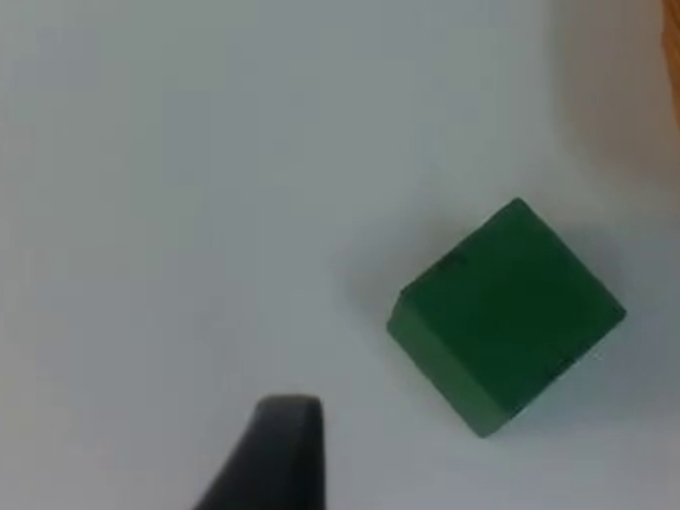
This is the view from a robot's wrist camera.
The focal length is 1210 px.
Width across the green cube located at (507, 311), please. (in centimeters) 6.0 cm
